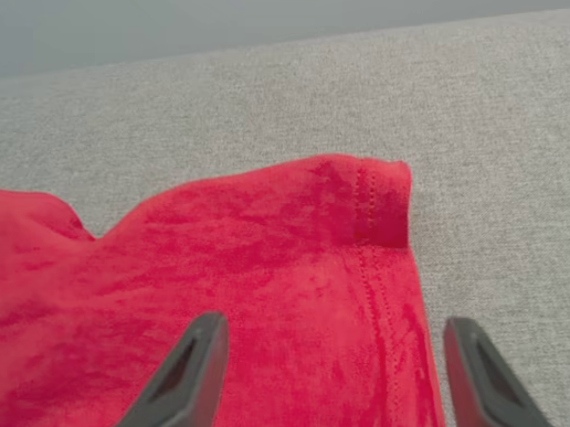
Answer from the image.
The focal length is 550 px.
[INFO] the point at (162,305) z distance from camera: 17.0 centimeters
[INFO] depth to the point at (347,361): 16.0 centimeters
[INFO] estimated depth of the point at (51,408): 15.6 centimeters
